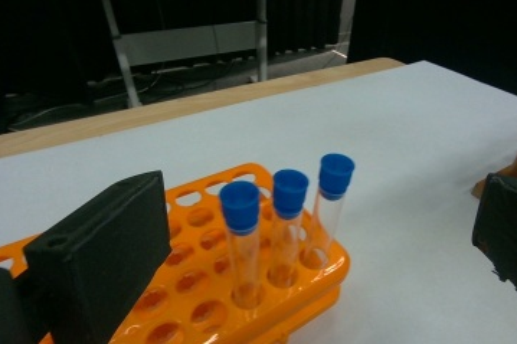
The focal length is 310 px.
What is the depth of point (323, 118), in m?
0.43
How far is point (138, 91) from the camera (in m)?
1.84
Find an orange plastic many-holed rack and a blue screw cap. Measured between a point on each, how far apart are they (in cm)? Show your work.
Orange plastic many-holed rack: at (186, 311), depth ≈ 16.0 cm
Blue screw cap: at (290, 179), depth ≈ 14.2 cm
Difference across the image ≈ 8.7 cm
Depth difference = 16.0 − 14.2 = 1.8 cm
Straight-line distance = √(difference across the image² + depth difference²) = √(8.7² + 1.8²) = 8.9 cm
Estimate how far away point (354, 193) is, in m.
0.31
